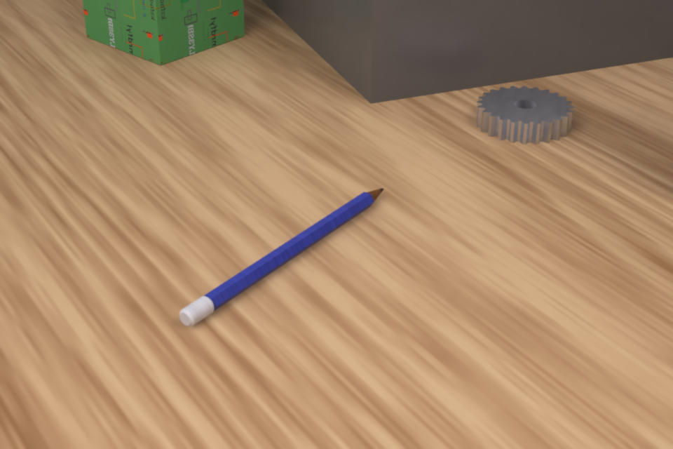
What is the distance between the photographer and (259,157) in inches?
22.06

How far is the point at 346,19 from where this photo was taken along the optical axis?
0.631m

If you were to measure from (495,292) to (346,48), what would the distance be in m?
0.233

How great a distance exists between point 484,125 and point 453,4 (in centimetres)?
7.3

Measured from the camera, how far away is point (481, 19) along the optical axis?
62.1 cm

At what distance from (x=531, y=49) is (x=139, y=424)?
357 millimetres

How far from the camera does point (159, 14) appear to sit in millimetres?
653

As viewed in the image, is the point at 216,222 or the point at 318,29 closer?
the point at 216,222

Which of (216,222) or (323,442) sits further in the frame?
(216,222)

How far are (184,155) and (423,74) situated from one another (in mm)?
147

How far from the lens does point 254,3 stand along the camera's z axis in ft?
2.528

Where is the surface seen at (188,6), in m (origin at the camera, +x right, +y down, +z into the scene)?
(-0.087, -0.129, 0.668)

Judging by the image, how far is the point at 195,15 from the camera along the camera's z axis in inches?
26.54

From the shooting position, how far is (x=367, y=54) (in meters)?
0.611

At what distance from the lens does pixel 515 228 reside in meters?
0.499

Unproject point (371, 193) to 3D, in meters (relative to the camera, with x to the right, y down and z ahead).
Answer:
(0.016, -0.014, 0.513)

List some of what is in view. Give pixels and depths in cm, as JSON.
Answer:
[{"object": "gear", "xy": [524, 115], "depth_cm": 57.8}]

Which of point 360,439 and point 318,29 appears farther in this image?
point 318,29
